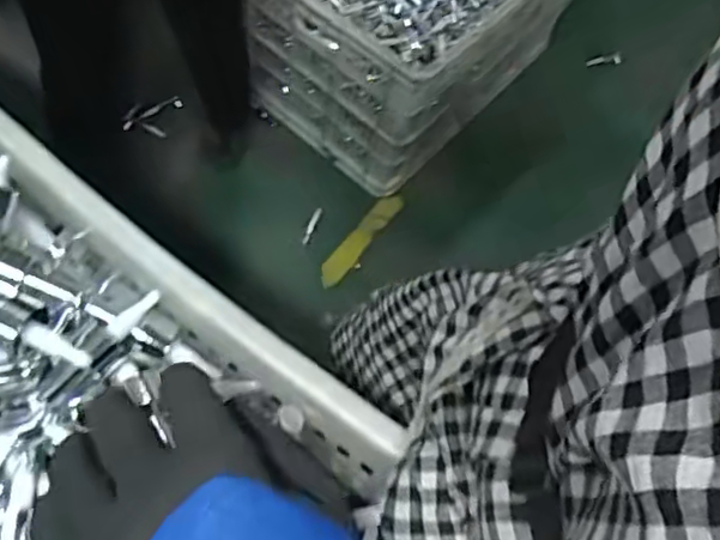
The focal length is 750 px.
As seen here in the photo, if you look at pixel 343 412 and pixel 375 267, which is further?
pixel 375 267

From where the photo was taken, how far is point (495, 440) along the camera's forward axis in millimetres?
330

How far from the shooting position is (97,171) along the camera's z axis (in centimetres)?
152.2

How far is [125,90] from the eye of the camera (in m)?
1.50

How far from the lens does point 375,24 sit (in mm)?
1373

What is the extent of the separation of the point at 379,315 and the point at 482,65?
103.7 centimetres

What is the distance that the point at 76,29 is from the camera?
1.31 meters

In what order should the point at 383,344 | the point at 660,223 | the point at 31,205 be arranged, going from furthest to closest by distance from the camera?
the point at 383,344 → the point at 31,205 → the point at 660,223

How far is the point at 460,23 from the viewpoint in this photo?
1402 millimetres

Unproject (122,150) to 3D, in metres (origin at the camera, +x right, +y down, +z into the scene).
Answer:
(-0.505, -0.255, 1.547)

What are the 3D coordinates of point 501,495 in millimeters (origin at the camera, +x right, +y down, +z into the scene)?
(58, 92, 322)

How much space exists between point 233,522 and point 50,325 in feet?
0.59

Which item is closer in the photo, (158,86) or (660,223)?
(660,223)

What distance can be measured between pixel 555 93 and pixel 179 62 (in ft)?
2.99

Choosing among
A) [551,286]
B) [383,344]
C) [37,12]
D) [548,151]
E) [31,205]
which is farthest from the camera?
[548,151]

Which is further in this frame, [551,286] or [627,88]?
[627,88]

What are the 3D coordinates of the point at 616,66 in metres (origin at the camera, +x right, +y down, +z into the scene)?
(0.637, -0.510, 1.861)

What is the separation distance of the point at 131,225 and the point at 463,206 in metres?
1.31

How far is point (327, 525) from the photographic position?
30.9 centimetres

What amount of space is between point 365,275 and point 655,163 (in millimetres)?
1386

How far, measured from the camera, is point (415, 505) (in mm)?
385

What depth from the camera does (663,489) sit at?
0.578ft

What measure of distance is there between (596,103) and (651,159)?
175.1 centimetres
